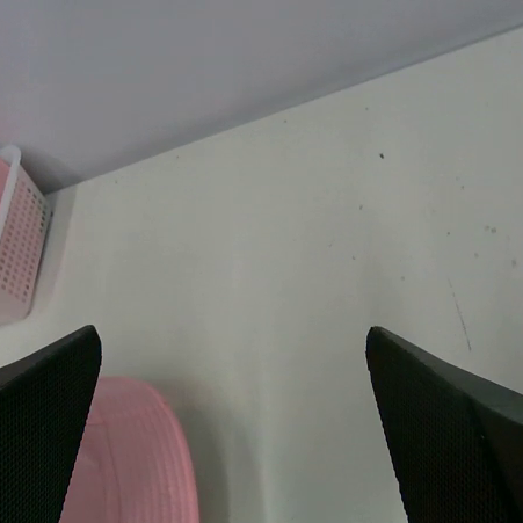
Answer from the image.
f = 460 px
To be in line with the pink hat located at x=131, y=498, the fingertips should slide 7.2 cm to the left.
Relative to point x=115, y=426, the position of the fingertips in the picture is higher.
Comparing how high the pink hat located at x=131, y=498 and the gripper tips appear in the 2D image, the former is lower.
